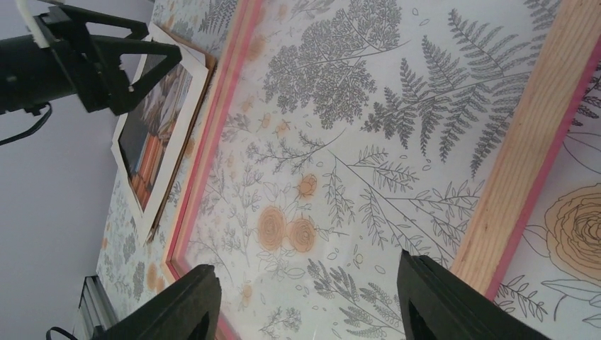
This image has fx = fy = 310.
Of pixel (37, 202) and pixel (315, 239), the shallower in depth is pixel (315, 239).
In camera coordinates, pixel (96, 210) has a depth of 0.749 metres.
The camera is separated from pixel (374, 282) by 0.190 metres.
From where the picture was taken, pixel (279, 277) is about 0.254 metres away.
